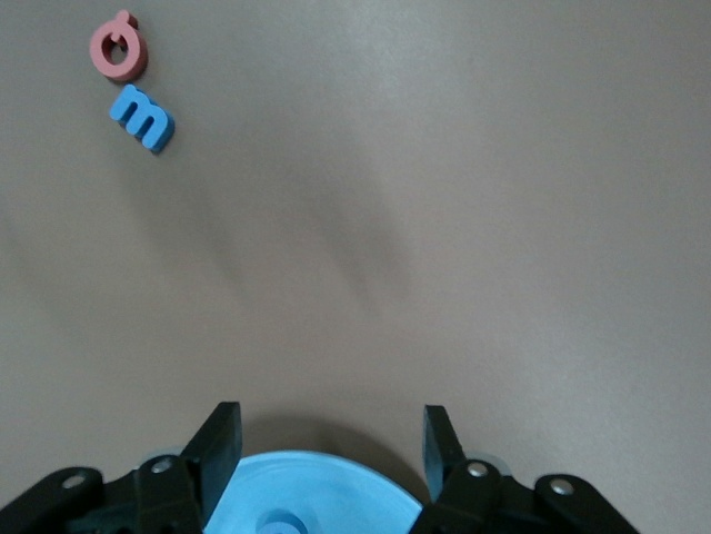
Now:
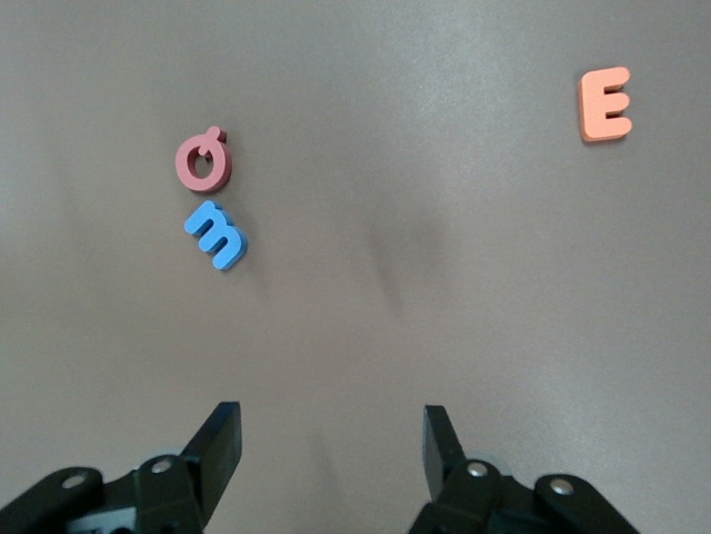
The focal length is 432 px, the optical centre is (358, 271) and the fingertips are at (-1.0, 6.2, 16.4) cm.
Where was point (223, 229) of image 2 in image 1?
[148, 109]
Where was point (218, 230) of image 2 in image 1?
[143, 111]
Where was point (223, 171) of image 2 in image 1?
[139, 55]
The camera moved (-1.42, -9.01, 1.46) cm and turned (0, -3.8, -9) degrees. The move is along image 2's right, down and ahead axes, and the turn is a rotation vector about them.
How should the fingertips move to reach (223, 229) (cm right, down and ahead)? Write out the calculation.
Match in image 1: (148, 109)
Lens distortion: small
With the camera's turn undone = (148, 109) rotated by (0, 3.8, 9) degrees = (209, 86)
Disparity in y = 86 − 229 = -143 px
Pixels from centre = 86 − 271 = -185 px
Depth = (focal length × move down − pixels from centre × move ahead) / disparity = (432 × (-9.01) − (-185) × 1.46) / (-143) = (-3892.32 − (-270.1)) / (-143) = -3622.22 / (-143) = 25.3 cm
Right of the camera = (x − centre x) × depth / focal length = (223 − 358) × 25.3 / 432 = -7.9 cm
Down from the camera = (y − centre y) × depth / focal length = (229 − 271) × 25.3 / 432 = -2.5 cm
Offset = (right, down, depth) − fingertips = (-7.9, -2.5, 25.3) − (-1.0, 6.2, 16.4) = (-6.9, -8.7, 8.9) cm
Between the fingers? no
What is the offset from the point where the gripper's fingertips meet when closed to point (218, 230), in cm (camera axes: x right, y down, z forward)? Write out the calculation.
Match in image 1: (143, 111)
Lens distortion: small
With the camera's turn undone = (143, 111) rotated by (0, 3.8, 9) degrees = (204, 87)
Disparity in y = 87 − 230 = -143 px
Pixels from centre = 87 − 271 = -184 px
Depth = (focal length × move down − pixels from centre × move ahead) / disparity = (432 × (-9.01) − (-184) × 1.46) / (-143) = (-3892.32 − (-268.64)) / (-143) = -3623.68 / (-143) = 25.3 cm
Right of the camera = (x − centre x) × depth / focal length = (218 − 358) × 25.3 / 432 = -8.2 cm
Down from the camera = (y − centre y) × depth / focal length = (230 − 271) × 25.3 / 432 = -2.4 cm
Offset = (right, down, depth) − fingertips = (-8.2, -2.4, 25.3) − (-1.0, 6.2, 16.4) = (-7.2, -8.6, 8.9) cm
Between the fingers? no
